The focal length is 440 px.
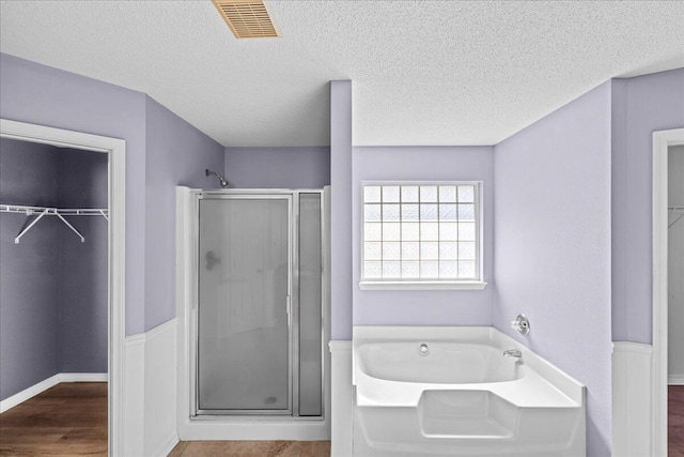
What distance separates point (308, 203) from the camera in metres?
3.35

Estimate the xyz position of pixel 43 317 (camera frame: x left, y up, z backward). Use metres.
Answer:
(2.28, -0.68, -3.37)

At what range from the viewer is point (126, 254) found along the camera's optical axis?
261 cm

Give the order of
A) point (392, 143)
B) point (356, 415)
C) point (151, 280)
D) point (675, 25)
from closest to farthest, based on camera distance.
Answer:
point (675, 25), point (356, 415), point (151, 280), point (392, 143)

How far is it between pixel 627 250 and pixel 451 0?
160cm

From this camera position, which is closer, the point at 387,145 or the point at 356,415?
the point at 356,415

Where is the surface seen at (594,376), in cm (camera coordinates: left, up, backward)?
(-138, -80, -241)

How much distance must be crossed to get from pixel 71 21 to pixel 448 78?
1752mm

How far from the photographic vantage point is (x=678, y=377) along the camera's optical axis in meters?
3.57

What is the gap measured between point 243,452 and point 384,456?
121 centimetres

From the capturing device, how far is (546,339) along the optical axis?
2998 mm

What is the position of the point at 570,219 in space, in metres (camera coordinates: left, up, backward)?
(-1.38, 0.05, -2.68)

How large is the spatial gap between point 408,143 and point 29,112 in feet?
9.23

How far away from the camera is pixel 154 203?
113 inches

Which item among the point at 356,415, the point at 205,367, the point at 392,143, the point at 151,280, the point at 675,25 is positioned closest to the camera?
the point at 675,25

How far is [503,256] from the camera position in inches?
151

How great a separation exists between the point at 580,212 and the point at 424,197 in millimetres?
1773

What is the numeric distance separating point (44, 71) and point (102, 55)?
0.41 m

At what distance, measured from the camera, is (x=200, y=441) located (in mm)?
3264

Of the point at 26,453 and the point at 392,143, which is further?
the point at 392,143

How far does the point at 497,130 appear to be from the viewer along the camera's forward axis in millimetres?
3451

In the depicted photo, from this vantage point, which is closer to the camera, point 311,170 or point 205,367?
point 205,367

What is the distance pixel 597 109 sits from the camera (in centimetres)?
241
